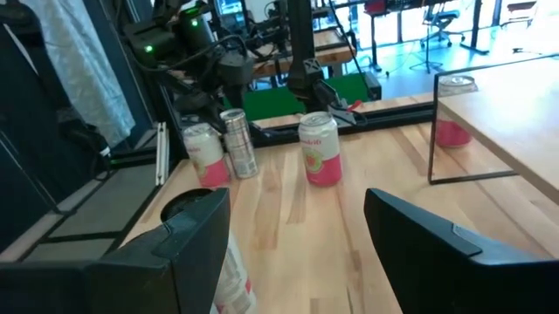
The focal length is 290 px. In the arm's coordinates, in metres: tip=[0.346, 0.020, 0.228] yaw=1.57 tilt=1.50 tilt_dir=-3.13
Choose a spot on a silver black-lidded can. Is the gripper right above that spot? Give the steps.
Silver black-lidded can: pixel (233, 117)
Where the gripper would land: below the image
Offset right in the image ≈ -0.112 m
Offset up in the image ≈ 0.429 m
Image right, in the arm's axes = (cos(yaw), sin(yaw)) = (cos(1.57), sin(1.57)) = (0.001, 1.000)
Image up, in the arm's axes = (-sin(yaw), cos(yaw)) = (-1.000, 0.001)
Move = offset right · image right + offset up · image up = -0.112 · (0.001, 1.000) + 0.429 · (-1.000, 0.001) = (-0.429, -0.112) m
New position = tip + move = (0.346, 0.020) + (-0.429, -0.112) = (-0.083, -0.092) m
Distance to move = √((-0.429)² + (-0.112)²) = 0.443 m
Lined up (within 0.02 m)? 0.443 ≥ 0.02, so no
